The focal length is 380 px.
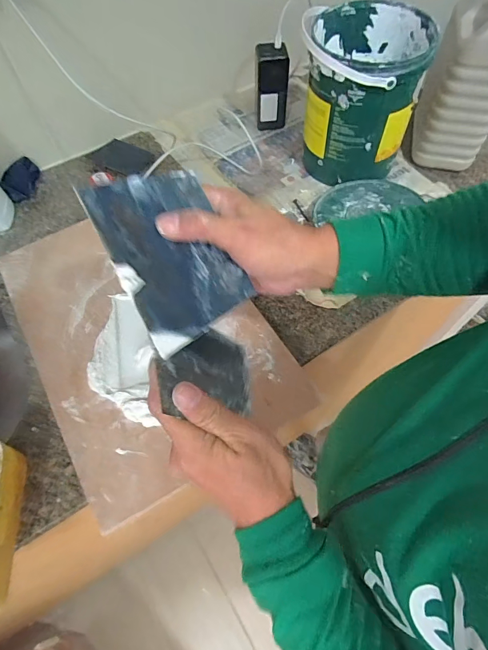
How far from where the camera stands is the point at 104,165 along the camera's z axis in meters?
0.719

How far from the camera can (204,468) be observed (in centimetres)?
26.9

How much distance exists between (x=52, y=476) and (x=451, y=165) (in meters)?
0.804

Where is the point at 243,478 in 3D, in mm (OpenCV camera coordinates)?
(-1, 109, 269)

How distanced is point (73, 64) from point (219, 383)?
0.623 metres

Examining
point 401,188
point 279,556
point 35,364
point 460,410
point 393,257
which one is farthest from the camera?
point 401,188

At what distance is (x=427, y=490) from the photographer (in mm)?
250

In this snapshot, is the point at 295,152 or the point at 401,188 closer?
the point at 401,188

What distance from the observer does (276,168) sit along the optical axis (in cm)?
68.6

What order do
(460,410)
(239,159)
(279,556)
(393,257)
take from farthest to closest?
(239,159), (393,257), (279,556), (460,410)

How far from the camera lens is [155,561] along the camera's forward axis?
45.63 inches

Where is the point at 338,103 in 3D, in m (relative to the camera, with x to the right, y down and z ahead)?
(0.132, -0.312, 0.534)

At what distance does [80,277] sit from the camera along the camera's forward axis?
58.2 centimetres

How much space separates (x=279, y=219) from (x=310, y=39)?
340mm

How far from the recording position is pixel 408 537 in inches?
9.95

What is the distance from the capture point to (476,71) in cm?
54.9

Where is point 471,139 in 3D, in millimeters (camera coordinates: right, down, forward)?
(383, -312, 638)

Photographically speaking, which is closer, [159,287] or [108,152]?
[159,287]

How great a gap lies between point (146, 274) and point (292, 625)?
271mm

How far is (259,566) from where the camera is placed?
27.9 centimetres

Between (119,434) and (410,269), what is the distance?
0.380 metres

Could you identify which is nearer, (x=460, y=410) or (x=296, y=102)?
(x=460, y=410)

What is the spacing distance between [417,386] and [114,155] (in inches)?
27.71
